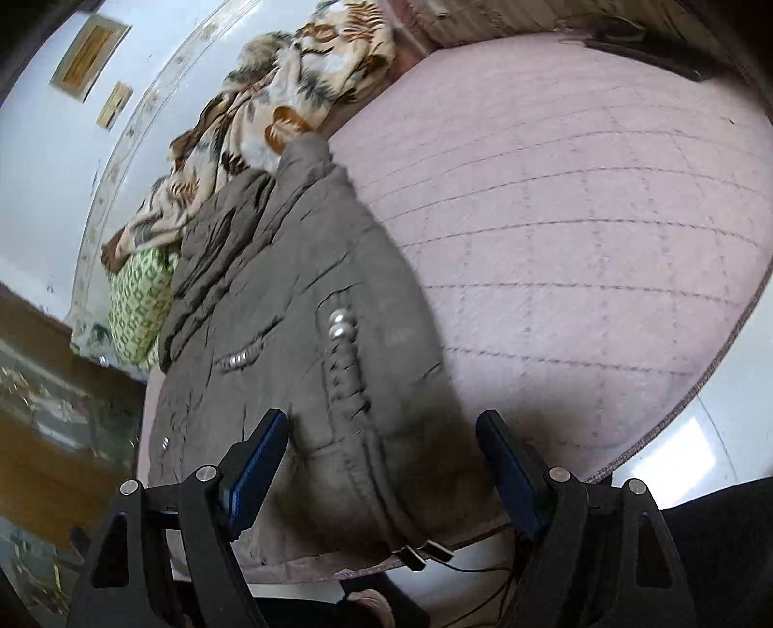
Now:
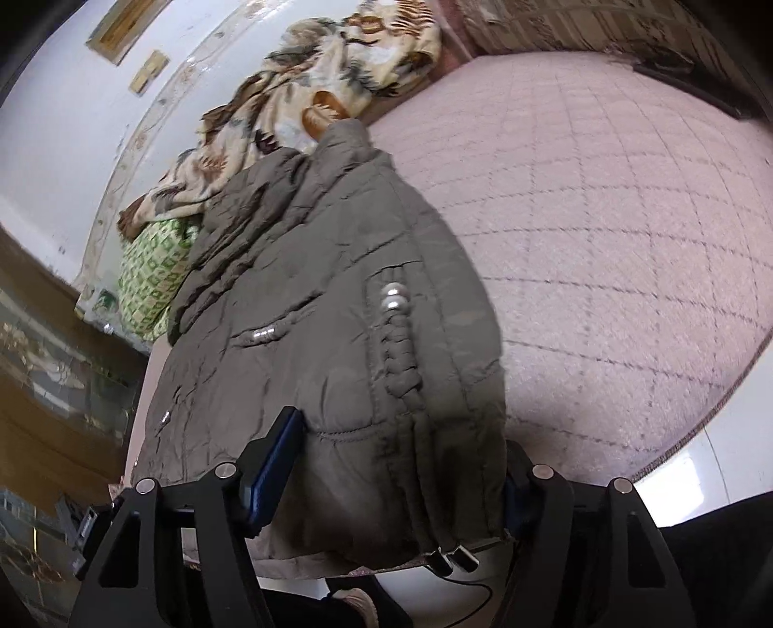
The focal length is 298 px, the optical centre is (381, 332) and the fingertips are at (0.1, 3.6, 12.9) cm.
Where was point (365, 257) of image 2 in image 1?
[316, 281]
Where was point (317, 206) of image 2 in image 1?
[280, 227]
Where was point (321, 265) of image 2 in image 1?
[282, 290]
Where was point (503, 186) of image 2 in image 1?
[447, 188]
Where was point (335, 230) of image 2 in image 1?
[292, 253]
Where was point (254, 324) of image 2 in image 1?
[231, 349]
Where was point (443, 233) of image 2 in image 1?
[385, 249]
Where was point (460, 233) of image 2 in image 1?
[406, 243]
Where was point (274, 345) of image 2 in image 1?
[248, 369]
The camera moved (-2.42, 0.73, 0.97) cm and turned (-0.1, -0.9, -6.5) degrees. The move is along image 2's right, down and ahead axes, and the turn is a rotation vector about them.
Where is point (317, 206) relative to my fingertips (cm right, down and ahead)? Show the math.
Same point in image 1: (280, 227)
Lens distortion: too large to triangulate
Depth ≈ 29.3 cm
Right of the camera ≈ -6.8 cm
Down from the camera ≈ -13.5 cm
From the fingertips = (right, down, depth) − fingertips = (-6.8, -13.5, 29.3) − (0.1, 3.6, 12.9) = (-6.9, -17.1, 16.4) cm
Is that point where the fingertips would close? no
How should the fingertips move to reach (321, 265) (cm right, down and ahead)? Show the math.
Same point in image 1: (282, 290)
Lens distortion: too large to triangulate
Depth ≈ 19.6 cm
Right of the camera ≈ -4.1 cm
Down from the camera ≈ -4.6 cm
From the fingertips = (right, down, depth) − fingertips = (-4.1, -4.6, 19.6) − (0.1, 3.6, 12.9) = (-4.2, -8.2, 6.7) cm
Is that point where the fingertips would close? no
